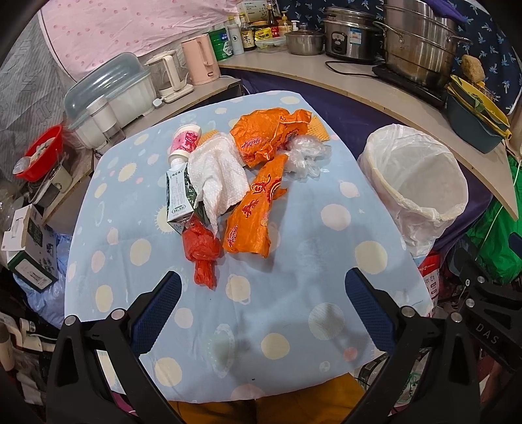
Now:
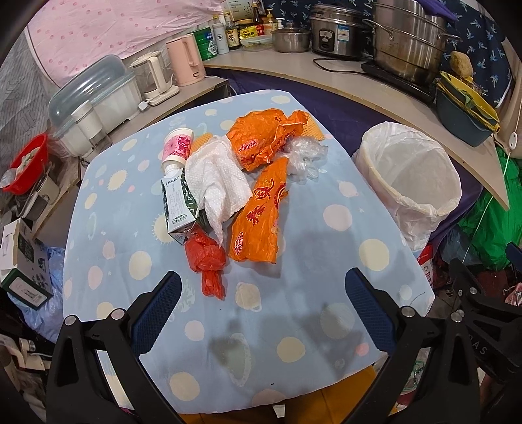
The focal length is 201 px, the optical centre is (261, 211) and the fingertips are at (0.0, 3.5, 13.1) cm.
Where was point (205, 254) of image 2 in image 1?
[199, 243]
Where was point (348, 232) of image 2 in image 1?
[345, 232]
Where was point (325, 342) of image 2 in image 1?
[311, 342]
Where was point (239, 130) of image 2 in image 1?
[243, 128]
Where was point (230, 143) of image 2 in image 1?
[233, 140]
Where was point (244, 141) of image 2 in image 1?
[247, 138]
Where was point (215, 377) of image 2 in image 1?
[198, 366]
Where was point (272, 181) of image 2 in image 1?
[269, 177]
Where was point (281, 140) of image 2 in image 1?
[282, 137]
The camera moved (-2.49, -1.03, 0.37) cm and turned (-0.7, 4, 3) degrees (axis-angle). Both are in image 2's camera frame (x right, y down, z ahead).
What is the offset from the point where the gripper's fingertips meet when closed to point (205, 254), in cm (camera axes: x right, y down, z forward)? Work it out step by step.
Match in image 1: (199, 243)
Lens distortion: small
With the camera's turn undone = (199, 243) rotated by (0.7, -4, -3) degrees = (185, 245)
Parallax in x = 185 - 205 = -20 px
Pixels from centre = 185 - 261 = -76 px
Depth = (focal length * move right - pixels from centre * move ahead) / parallax = (201 * (-2.49) - (-76) * 0.37) / (-20) = (-500.49 - (-28.12)) / (-20) = -472.37 / (-20) = 23.6 cm
Right of the camera: about -6.9 cm
Down from the camera: about 5.2 cm
Offset = (right, down, depth) - fingertips = (-6.9, 5.2, 23.6) - (0.0, 3.5, 13.1) = (-6.9, 1.7, 10.5) cm
Would closing now pinch that exact spot? no
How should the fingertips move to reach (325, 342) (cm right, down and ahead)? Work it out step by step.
Match in image 1: (311, 342)
Lens distortion: too large to triangulate
Estimated depth: about 20.3 cm
Right of the camera: about 8.0 cm
Down from the camera: about 16.3 cm
Offset = (right, down, depth) - fingertips = (8.0, 16.3, 20.3) - (0.0, 3.5, 13.1) = (8.0, 12.8, 7.2) cm
Would closing now pinch that exact spot? no
